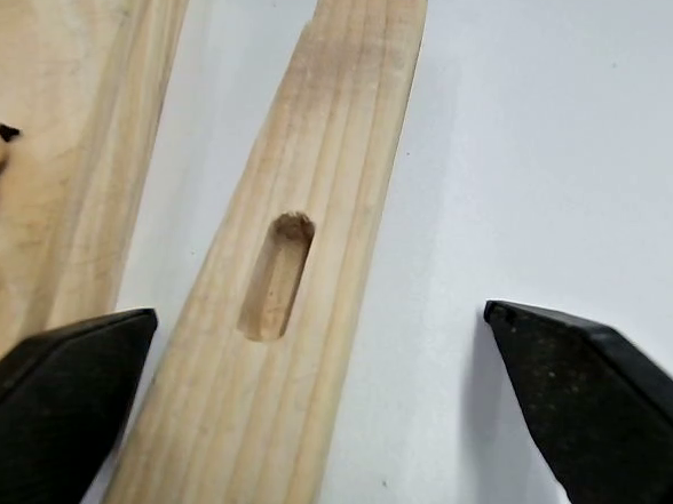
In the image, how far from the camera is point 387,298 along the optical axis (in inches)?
4.13

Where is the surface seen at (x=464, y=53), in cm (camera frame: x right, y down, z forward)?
(5.0, -7.8, 14.3)

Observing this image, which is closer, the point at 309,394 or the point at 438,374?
the point at 309,394

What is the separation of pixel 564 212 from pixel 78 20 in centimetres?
17.8

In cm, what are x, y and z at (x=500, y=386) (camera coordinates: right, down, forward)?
(4.6, 3.8, 9.5)

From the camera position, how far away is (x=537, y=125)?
0.130 meters

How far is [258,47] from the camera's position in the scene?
14.4cm

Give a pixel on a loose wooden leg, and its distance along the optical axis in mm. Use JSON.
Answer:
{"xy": [337, 121], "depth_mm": 100}

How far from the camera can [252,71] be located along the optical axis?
0.457ft

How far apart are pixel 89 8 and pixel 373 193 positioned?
12.4 cm

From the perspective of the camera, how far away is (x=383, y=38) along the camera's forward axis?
0.109 m

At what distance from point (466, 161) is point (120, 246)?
116 mm

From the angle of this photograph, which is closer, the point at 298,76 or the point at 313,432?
the point at 313,432

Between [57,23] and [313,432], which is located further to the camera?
[57,23]

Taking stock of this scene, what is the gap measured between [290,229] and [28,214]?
0.242ft

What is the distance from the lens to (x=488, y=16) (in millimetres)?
151

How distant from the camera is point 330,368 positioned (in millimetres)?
73

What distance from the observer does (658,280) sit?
107 millimetres
